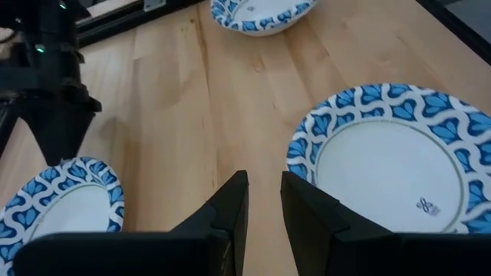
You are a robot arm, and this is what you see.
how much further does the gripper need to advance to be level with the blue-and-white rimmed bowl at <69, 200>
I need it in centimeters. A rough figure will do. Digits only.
18

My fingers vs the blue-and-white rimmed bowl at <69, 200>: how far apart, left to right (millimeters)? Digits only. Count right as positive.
-247

